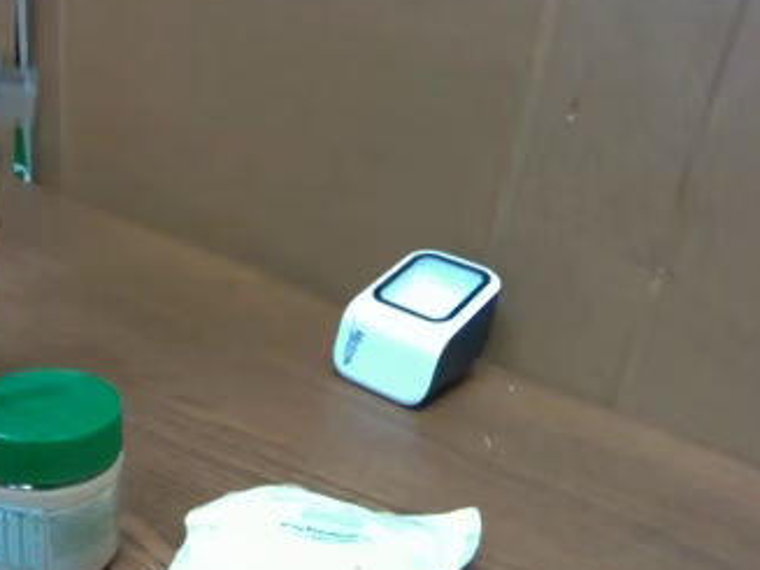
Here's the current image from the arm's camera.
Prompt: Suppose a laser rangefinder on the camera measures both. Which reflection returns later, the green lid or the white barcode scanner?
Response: the white barcode scanner

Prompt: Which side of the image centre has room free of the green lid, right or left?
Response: right

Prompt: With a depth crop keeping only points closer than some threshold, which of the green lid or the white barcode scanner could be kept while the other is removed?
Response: the green lid

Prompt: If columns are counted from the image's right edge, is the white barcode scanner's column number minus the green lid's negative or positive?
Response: negative

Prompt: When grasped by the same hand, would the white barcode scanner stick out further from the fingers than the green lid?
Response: yes

